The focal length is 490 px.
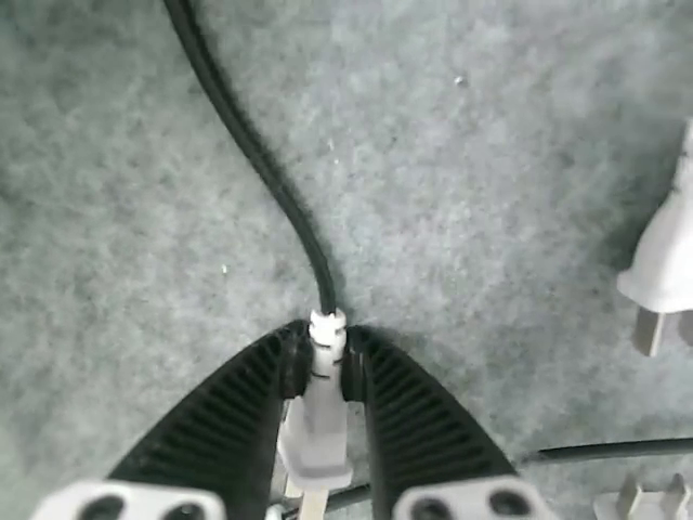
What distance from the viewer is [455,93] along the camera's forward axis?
0.10 metres

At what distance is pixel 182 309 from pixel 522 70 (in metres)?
0.09

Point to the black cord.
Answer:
[255,152]

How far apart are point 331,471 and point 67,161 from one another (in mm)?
94

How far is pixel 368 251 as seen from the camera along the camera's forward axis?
11.0 cm

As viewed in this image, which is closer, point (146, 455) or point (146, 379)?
point (146, 455)

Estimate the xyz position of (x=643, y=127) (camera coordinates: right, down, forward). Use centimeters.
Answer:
(6.0, -2.8, 10.2)

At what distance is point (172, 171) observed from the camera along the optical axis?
100mm

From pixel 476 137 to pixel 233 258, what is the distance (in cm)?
5.9

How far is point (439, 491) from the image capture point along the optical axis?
0.07 meters

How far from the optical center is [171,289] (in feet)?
0.36

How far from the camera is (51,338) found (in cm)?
11.4

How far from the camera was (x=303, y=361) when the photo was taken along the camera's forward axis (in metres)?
0.11

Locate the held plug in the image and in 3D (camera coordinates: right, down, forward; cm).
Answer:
[316, 434], at (-1.0, 4.3, 12.1)

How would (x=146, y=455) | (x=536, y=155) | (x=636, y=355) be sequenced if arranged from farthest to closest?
(x=636, y=355) > (x=536, y=155) > (x=146, y=455)

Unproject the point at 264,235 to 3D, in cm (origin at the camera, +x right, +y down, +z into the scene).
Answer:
(-2.0, -0.5, 10.7)

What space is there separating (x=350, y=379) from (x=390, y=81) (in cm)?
6.3

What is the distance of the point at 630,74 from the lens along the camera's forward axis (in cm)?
9.8

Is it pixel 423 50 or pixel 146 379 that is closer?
pixel 423 50
